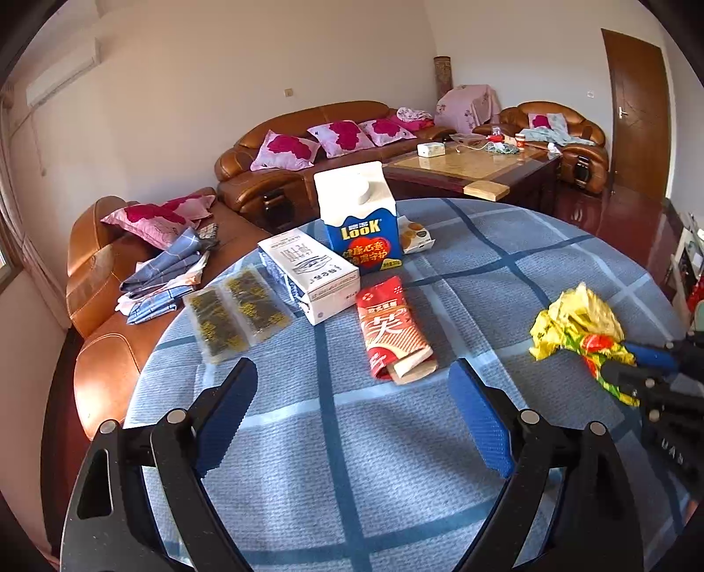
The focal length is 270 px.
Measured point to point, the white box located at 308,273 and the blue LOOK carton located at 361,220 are seven centimetres apart.
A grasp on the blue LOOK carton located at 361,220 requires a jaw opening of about seven centimetres.
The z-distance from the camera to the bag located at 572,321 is fourteen centimetres.
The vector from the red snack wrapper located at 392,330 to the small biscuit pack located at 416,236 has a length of fourteen centimetres.
